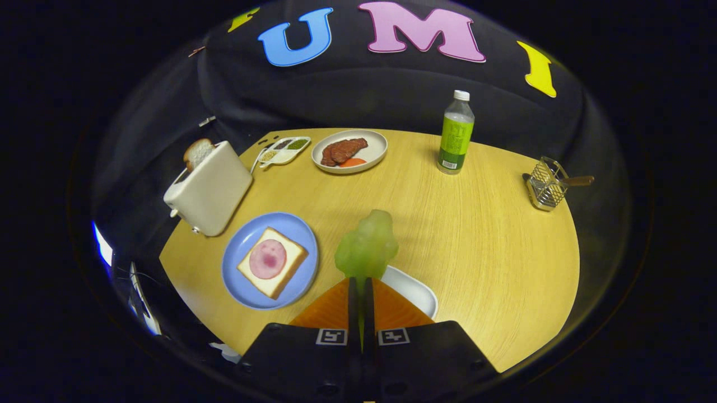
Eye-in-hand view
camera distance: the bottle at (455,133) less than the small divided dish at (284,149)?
yes

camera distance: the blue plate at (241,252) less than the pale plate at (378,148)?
yes

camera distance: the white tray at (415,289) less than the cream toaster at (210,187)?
yes

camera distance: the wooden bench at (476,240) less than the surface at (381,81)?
yes

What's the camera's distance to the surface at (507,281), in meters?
0.203 meters

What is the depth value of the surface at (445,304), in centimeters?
20.8 centimeters

